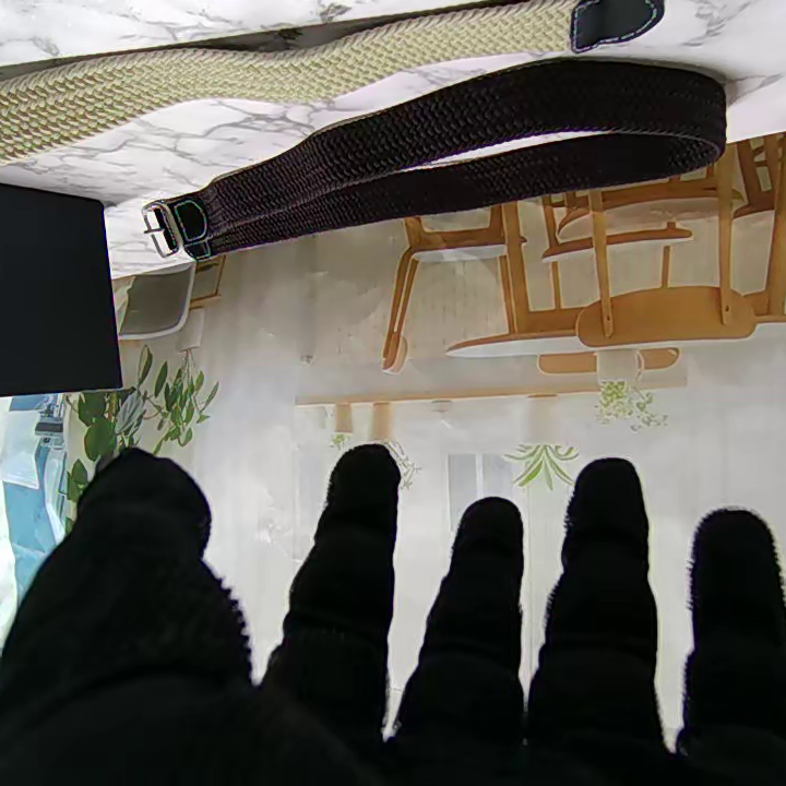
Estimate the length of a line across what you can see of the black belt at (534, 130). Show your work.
True span ≈ 34.7 cm
Edges: (200, 190), (724, 97)
Apparent span = √((724 − 200)² + (190 − 97)²) = 532 px
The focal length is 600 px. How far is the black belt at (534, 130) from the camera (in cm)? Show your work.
Distance from the camera = focal length × true span / apparent span = 600 × 34.7 / 532 = 39.1 cm
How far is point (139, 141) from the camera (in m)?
0.35
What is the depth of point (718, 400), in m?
0.62
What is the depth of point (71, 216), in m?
0.44
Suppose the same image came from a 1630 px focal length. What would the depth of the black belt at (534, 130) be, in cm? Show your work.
Distance from the camera = focal length × true span / apparent span = 1630 × 34.7 / 532 = 106.3 cm
